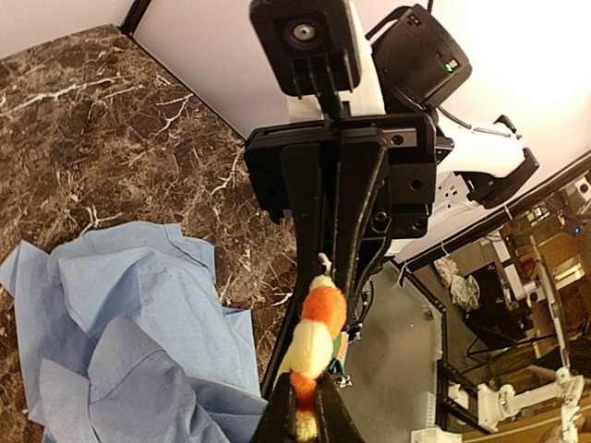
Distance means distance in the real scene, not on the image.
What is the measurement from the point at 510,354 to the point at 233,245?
4.09 metres

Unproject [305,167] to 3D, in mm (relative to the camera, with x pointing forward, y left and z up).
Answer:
(138, -6, 23)

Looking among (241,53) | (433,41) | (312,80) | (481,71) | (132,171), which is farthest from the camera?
(241,53)

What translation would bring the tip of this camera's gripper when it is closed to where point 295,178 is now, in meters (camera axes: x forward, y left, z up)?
(0.045, 0.001, 0.072)

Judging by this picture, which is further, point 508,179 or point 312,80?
point 508,179

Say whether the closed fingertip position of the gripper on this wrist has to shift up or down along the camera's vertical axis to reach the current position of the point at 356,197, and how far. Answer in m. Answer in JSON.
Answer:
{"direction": "up", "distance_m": 0.062}

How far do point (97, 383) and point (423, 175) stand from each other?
12.04 inches

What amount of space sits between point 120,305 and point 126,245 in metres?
0.11

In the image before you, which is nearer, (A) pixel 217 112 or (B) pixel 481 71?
(B) pixel 481 71

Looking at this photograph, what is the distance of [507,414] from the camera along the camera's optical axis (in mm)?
739

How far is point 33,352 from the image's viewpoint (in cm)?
24.4

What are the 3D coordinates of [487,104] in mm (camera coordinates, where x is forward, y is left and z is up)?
(560, -418, 245)

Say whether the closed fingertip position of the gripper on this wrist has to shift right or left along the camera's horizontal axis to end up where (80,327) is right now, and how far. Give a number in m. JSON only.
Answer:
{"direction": "left", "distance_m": 0.222}

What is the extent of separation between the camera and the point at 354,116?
0.16 m

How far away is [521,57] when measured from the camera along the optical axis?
18.56 inches

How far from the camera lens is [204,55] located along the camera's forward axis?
0.65 m

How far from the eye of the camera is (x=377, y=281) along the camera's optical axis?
2.541 ft

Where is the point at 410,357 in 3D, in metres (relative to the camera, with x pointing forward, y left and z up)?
(0.717, -0.302, -0.353)

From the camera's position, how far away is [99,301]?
278 mm

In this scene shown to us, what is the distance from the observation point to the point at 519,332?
9.391 feet

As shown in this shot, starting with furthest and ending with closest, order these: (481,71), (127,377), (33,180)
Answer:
1. (481,71)
2. (33,180)
3. (127,377)

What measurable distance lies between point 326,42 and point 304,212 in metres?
0.07

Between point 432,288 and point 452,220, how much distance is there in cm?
268.5

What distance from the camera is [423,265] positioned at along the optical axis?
2.801 ft

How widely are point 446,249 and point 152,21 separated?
0.97m

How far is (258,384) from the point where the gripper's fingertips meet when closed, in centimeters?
38.1

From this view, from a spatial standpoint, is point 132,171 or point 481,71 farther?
point 481,71
